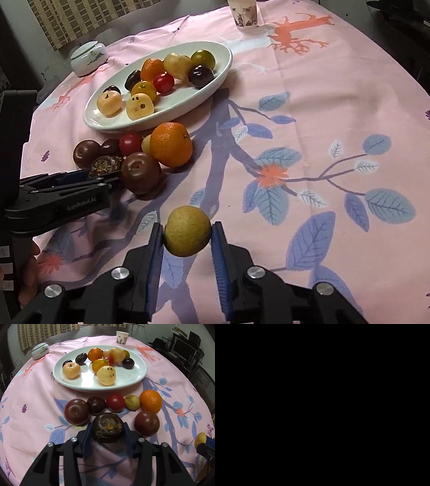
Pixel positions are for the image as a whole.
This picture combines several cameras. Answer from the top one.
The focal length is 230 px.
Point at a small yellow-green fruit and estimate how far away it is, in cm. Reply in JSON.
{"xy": [187, 231], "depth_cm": 10.9}
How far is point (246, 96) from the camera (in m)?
0.272
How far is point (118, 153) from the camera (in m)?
0.269
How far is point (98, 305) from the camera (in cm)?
5.7
